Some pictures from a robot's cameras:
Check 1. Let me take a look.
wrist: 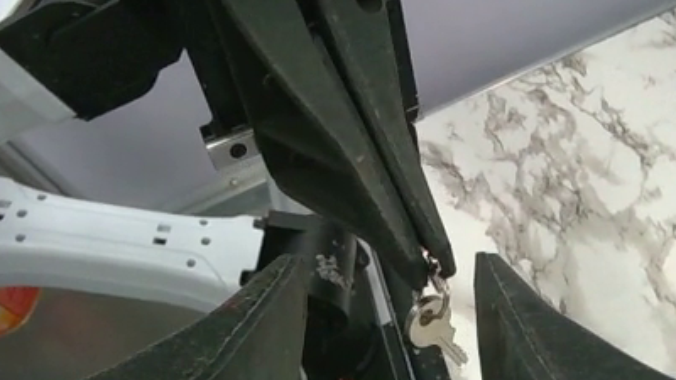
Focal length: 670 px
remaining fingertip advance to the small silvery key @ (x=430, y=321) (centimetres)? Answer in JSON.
{"estimate_cm": 0.8}
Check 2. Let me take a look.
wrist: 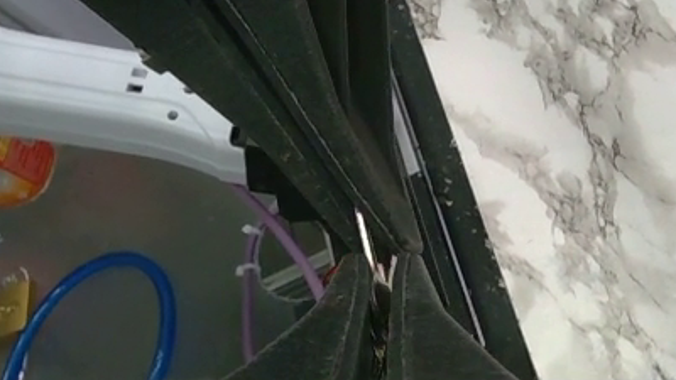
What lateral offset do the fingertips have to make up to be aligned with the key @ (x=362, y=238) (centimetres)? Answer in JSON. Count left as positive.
{"left_cm": 0.6}
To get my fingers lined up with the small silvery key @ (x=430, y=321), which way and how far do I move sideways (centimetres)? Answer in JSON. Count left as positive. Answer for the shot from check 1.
{"left_cm": -1.0}
